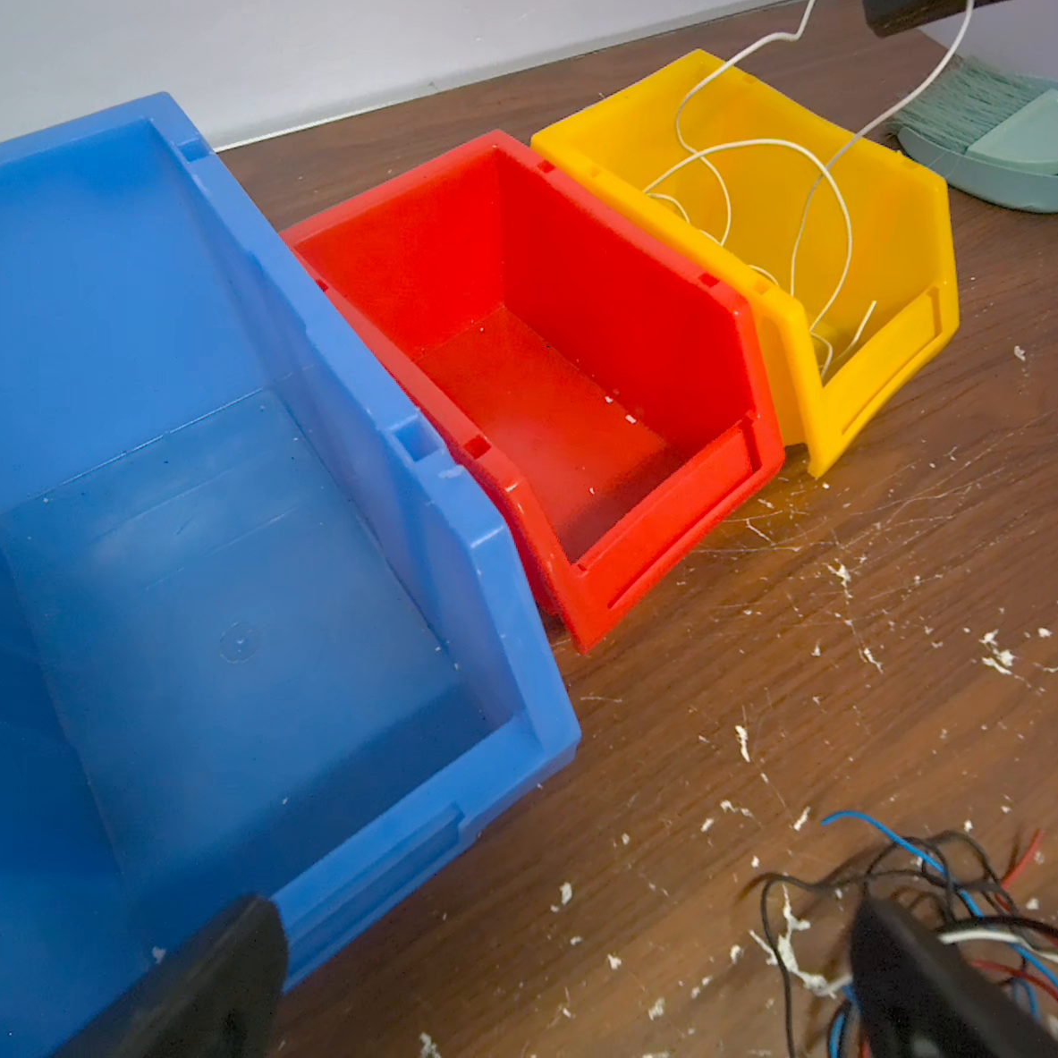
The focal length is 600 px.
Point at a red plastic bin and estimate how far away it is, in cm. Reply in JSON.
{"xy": [565, 344], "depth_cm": 31.0}
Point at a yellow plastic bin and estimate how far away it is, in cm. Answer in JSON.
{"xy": [613, 147], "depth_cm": 29.5}
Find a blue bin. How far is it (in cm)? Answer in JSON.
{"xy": [123, 653], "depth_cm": 23.3}
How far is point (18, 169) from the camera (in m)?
0.19
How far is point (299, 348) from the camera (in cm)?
18.8
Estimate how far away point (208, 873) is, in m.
0.20
